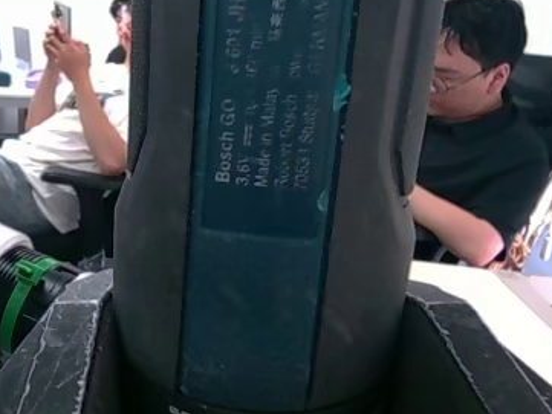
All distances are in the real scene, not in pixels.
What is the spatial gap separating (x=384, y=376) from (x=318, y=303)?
0.054 ft

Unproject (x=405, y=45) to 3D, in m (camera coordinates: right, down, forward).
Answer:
(0.014, -0.017, 0.065)

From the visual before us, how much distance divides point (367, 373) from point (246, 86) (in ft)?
0.126

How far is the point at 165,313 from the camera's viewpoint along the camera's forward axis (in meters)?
0.070

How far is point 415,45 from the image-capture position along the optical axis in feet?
0.216

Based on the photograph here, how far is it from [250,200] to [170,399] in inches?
1.07

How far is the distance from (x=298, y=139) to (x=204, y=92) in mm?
11

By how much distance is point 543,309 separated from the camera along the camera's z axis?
0.633 meters

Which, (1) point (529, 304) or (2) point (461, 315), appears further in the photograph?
(1) point (529, 304)

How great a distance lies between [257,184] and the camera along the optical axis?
6.5cm

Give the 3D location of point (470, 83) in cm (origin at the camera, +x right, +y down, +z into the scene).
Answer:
(31.6, -20.1, 102.3)

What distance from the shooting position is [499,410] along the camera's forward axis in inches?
2.45

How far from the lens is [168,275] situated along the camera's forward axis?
6.9cm

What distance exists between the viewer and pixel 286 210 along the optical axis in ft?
0.215

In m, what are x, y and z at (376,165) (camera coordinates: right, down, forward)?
(0.011, -0.004, 0.066)

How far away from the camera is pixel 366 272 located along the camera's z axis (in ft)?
0.230

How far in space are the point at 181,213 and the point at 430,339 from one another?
0.109 feet

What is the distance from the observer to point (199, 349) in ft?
0.230

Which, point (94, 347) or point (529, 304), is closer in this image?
point (94, 347)

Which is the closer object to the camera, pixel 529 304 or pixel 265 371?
pixel 265 371
